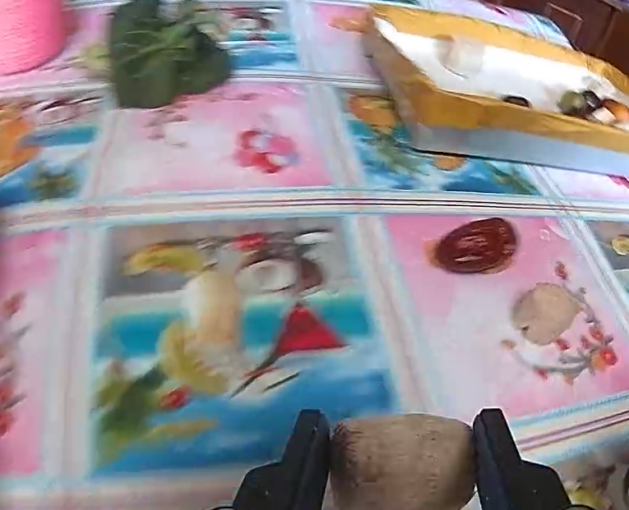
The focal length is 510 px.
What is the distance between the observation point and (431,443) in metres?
0.10

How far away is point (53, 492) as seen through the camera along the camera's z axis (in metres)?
0.15

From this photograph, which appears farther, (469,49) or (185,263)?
(469,49)

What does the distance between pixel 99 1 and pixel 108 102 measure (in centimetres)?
19.4

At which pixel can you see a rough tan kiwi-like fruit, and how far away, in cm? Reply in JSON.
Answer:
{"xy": [405, 468], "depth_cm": 10.3}

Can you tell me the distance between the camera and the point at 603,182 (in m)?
0.35

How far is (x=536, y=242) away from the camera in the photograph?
0.28 metres

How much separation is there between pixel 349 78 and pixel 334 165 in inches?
4.90

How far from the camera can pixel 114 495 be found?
0.16m

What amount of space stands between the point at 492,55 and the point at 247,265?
350mm

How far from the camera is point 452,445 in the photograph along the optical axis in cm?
10.5

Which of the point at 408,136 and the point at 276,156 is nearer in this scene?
the point at 276,156

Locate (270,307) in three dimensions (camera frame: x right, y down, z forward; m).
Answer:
(-0.020, 0.023, 0.224)

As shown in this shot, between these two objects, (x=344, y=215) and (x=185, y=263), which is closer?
(x=185, y=263)

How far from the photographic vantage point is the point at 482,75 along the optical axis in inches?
17.02

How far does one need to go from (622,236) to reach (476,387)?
185mm

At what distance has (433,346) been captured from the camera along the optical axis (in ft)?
0.73

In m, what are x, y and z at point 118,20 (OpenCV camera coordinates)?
(-0.137, -0.157, 0.297)
